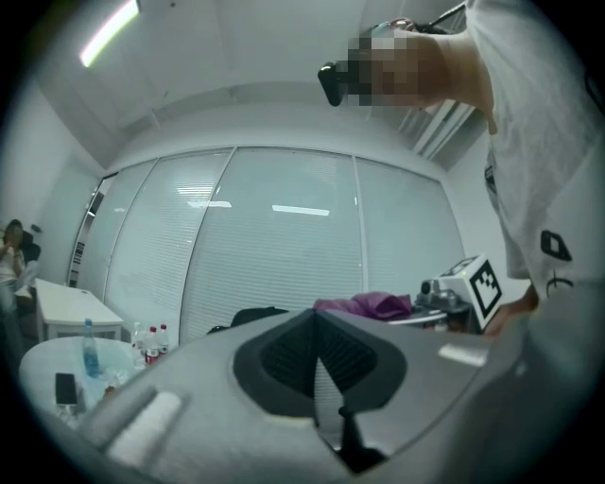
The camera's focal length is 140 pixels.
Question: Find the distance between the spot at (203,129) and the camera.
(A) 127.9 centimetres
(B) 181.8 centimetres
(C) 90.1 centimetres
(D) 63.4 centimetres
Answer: A

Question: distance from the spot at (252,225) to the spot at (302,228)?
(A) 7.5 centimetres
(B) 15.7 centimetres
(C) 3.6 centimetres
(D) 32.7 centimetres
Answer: D

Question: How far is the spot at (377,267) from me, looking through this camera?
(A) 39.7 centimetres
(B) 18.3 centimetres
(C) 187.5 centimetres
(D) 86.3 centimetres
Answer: D

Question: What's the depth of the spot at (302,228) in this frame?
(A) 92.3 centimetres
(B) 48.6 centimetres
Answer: A

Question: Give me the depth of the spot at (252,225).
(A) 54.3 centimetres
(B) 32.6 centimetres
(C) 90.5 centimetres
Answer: C

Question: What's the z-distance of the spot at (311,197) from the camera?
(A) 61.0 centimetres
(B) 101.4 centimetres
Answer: B

